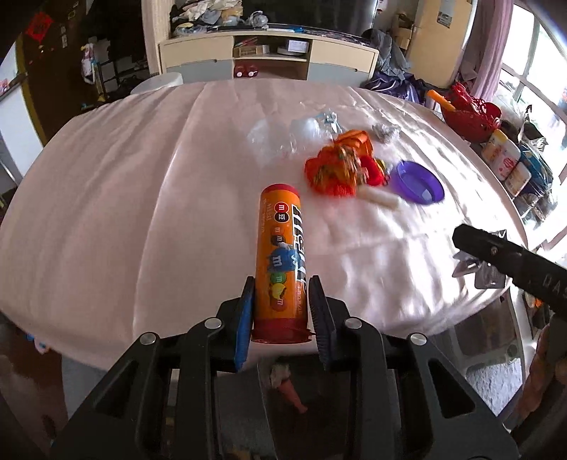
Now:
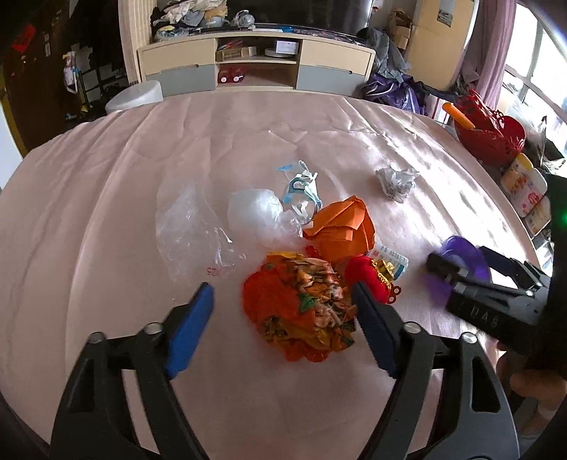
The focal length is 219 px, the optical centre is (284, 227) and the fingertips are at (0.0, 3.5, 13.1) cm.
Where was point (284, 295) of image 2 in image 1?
[328, 157]
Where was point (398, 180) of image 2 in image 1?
[386, 129]
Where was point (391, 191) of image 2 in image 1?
[382, 135]
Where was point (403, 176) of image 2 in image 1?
[390, 127]
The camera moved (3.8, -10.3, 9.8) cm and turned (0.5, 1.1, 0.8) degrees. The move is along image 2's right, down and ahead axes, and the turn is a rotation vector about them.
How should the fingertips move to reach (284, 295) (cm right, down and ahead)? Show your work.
Match in image 1: (328, 157)
Lens distortion: too large to triangulate
Depth by eye ≈ 10.1 cm
Right of the camera = (x − centre x) × depth / focal length = (284 − 284) × 10.1 / 219 = 0.0 cm
Down from the camera = (y − centre y) × depth / focal length = (295 − 227) × 10.1 / 219 = 3.1 cm
From the fingertips = (right, down, depth) − fingertips = (0.0, 3.1, 10.1) − (0.0, 3.5, 13.1) = (0.0, -0.4, -3.0) cm
If I closed now, would that point be between the fingertips? maybe
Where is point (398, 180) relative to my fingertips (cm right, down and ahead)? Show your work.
Match in image 1: (386, 129)
Lens distortion: too large to triangulate
Depth by eye ≈ 18.4 cm
Right of the camera ≈ 10.9 cm
Down from the camera ≈ -4.5 cm
From the fingertips = (right, down, depth) − fingertips = (10.9, -4.5, 18.4) − (0.0, 3.5, 13.1) = (10.9, -8.0, 5.3) cm
If I closed now, would that point be between the fingertips? no
